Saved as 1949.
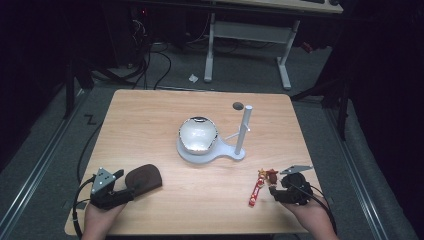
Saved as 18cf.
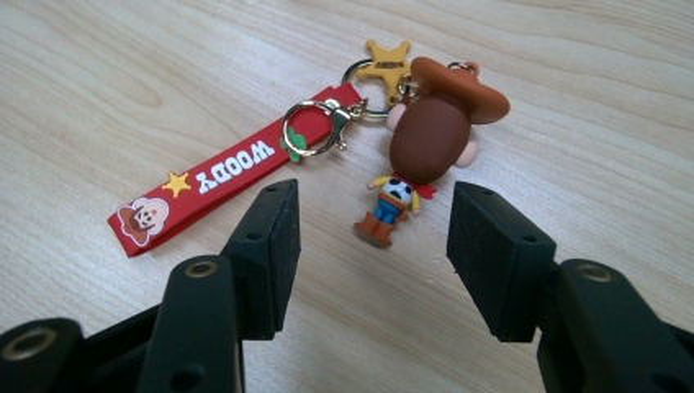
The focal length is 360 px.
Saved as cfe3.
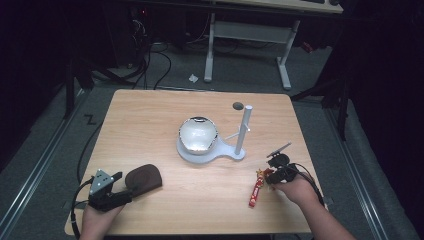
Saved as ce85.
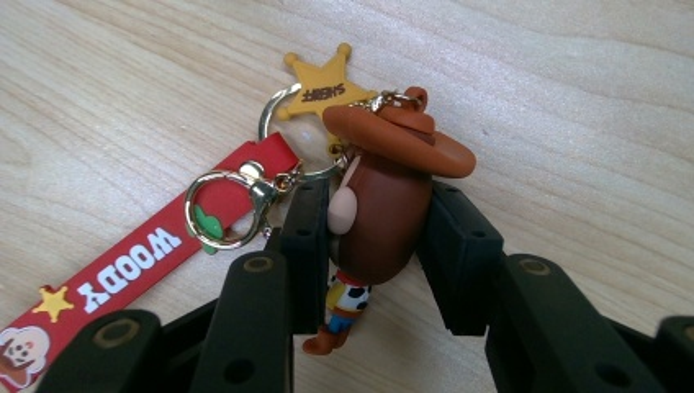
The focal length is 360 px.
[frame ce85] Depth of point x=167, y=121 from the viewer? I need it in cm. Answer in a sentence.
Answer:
Point x=167, y=121 is at a depth of 11.0 cm.
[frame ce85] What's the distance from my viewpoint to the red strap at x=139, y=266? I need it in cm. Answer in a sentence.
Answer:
From where the picture was taken, the red strap at x=139, y=266 is about 10.4 cm away.
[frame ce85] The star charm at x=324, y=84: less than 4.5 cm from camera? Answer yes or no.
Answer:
No
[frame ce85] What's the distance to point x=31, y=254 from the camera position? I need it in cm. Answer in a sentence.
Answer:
The camera sees point x=31, y=254 at a depth of 11.2 cm.
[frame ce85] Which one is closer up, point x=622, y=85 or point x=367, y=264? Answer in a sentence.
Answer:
Of point x=622, y=85 and point x=367, y=264, nearest the camera position is point x=367, y=264.
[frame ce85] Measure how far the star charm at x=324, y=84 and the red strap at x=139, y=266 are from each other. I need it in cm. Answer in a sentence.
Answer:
The vector from the star charm at x=324, y=84 to the red strap at x=139, y=266 has a length of 7.7 cm.
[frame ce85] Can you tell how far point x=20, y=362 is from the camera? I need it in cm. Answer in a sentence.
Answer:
In camera coordinates, point x=20, y=362 has a depth of 10.1 cm.
